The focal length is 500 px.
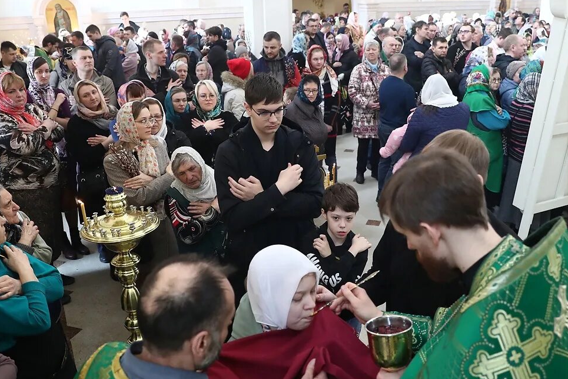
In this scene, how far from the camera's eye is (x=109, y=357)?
123cm

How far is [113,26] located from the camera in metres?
18.5

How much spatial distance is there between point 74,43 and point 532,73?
280 inches

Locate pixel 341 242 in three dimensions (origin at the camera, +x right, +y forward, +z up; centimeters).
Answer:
(31, 272, -29)

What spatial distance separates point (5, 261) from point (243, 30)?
34.8ft

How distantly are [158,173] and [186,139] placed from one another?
1.77 feet

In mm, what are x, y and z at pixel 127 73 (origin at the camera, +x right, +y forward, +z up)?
(-2503, 7949, 1846)

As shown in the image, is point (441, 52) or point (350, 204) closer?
point (350, 204)

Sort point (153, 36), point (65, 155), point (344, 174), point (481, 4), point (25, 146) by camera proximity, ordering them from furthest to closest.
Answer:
point (481, 4), point (153, 36), point (344, 174), point (65, 155), point (25, 146)

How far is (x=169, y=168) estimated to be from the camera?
3.43m

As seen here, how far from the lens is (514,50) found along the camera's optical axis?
20.5 feet

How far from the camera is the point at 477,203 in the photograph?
1156mm

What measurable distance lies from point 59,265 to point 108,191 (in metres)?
1.98

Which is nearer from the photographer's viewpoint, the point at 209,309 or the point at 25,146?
the point at 209,309

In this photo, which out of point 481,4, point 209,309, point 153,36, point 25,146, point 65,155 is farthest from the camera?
point 481,4

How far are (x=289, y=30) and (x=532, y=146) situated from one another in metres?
5.42

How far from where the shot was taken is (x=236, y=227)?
2431 mm

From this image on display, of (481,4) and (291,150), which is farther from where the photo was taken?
(481,4)

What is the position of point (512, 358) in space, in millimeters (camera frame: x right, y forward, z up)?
(432, 967, -320)

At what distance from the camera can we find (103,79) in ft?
17.9

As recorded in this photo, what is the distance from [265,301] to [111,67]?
6.69 m

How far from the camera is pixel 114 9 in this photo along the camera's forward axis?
18.6m

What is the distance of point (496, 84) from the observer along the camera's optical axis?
543 centimetres
